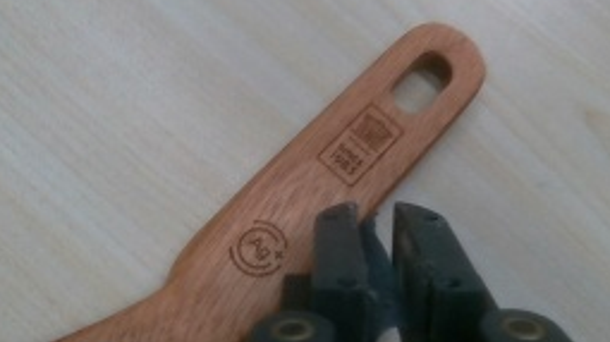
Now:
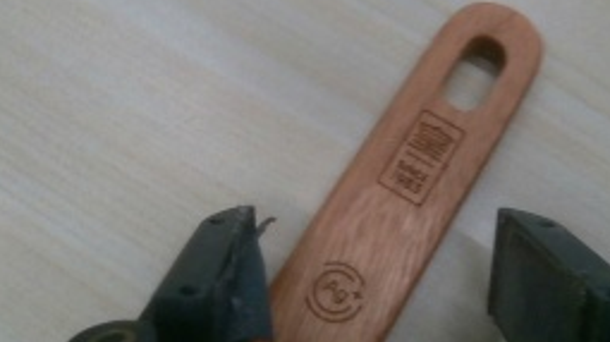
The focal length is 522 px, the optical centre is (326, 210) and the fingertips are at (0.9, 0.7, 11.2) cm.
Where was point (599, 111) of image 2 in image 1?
[523, 141]
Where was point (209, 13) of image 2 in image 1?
out of view
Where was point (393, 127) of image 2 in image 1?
[340, 114]
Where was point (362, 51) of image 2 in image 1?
[325, 42]
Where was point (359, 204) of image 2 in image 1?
[296, 174]
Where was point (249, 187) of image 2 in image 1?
[197, 143]
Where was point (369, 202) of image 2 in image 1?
[306, 174]
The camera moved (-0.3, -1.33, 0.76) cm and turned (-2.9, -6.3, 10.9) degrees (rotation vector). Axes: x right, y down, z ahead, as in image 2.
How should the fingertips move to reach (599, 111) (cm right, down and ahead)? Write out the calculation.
In image 1: (523, 141)
Lens distortion: small
Corrected for the turn = (523, 141) rotated by (2.9, 6.3, -10.9) degrees = (573, 66)
Shift in y = 66 - 111 = -45 px
Pixels from centre = 66 - 210 = -144 px
Depth = (focal length · move down - pixels from centre · move ahead) / shift = (522 · (-1.33) - (-144) · 0.76) / (-45) = (-694.26 - (-109.44)) / (-45) = -584.82 / (-45) = 13.0 cm
Right of the camera = (x - centre x) · depth / focal length = (599 - 326) · 13.0 / 522 = 6.8 cm
Down from the camera = (y - centre y) · depth / focal length = (111 - 210) · 13.0 / 522 = -2.5 cm
From the fingertips = (right, down, depth) - fingertips = (6.8, -2.5, 13.0) - (0.9, 0.7, 11.2) = (5.9, -3.2, 1.8) cm
Between the fingers? no
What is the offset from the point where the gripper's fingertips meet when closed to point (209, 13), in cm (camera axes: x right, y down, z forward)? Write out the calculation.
In image 1: out of view, so can't triangulate
Depth ≈ 13.5 cm
Right of the camera = (x - centre x) · depth / focal length = (209 - 326) · 13.5 / 522 = -3.0 cm
Down from the camera = (y - centre y) · depth / focal length = (13 - 210) · 13.5 / 522 = -5.1 cm
From the fingertips = (right, down, depth) - fingertips = (-3.0, -5.1, 13.5) - (0.9, 0.7, 11.2) = (-3.9, -5.8, 2.3) cm
Between the fingers? no
